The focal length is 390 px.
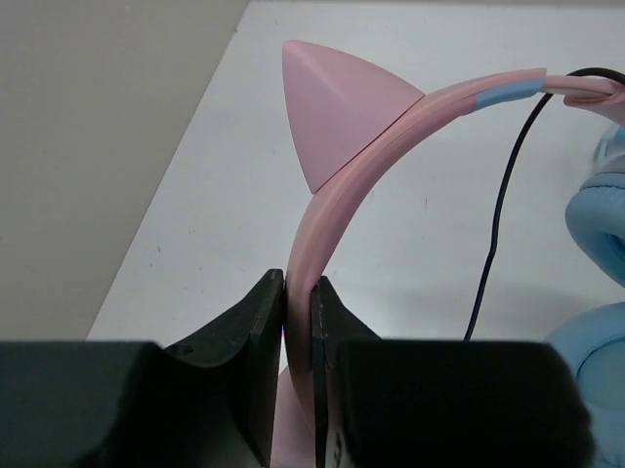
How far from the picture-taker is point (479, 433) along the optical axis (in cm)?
3.0

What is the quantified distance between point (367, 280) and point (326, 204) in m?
0.320

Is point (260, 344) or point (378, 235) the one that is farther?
point (378, 235)

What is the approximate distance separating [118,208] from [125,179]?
3.7 centimetres

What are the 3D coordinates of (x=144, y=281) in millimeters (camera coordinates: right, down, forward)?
(-219, 57, 497)

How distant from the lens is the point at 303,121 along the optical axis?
0.133 metres

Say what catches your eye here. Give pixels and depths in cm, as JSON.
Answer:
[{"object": "pink headband", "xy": [322, 205], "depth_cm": 12.1}, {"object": "cat ear", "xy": [337, 108], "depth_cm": 12.4}]

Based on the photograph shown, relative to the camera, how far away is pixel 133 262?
1.676 ft

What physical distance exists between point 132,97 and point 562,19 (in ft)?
1.823

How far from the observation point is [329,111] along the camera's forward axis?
0.412 ft

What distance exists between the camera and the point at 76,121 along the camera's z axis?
1.344 ft

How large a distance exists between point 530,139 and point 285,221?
304 millimetres

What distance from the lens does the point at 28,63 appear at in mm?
354

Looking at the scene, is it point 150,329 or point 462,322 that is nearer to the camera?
point 462,322

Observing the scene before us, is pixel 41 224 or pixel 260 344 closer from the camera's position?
pixel 260 344

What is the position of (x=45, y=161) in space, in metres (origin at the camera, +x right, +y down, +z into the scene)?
(-0.273, -0.078, 0.388)

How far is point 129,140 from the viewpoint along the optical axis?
481 millimetres

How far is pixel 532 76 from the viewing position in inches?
4.59
